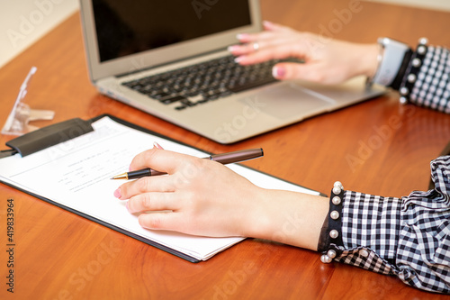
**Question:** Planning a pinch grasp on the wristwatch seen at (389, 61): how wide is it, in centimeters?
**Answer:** Close to 3.1 centimeters.

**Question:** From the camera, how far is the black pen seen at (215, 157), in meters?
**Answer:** It's 0.816 meters away.

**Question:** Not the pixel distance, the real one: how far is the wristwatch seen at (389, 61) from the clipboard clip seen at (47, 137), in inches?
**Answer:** Around 17.5 inches, point to point.

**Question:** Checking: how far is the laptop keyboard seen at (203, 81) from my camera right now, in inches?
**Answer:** 39.8 inches or so.

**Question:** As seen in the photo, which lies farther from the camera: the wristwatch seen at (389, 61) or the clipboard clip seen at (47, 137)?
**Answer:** The wristwatch is the farther one.

